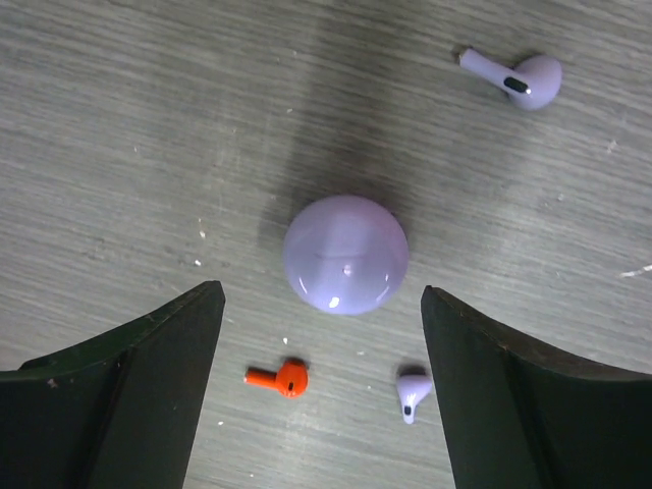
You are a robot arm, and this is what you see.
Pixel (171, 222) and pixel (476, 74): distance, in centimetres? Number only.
13.1
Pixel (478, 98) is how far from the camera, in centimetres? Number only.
13.8
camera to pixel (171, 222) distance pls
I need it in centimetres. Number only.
17.1
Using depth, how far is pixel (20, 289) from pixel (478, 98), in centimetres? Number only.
22.5
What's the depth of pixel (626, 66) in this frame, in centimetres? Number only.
13.0
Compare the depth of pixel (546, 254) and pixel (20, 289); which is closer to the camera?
pixel (546, 254)
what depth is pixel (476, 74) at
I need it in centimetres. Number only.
13.2
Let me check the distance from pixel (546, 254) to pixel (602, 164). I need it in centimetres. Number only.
3.9
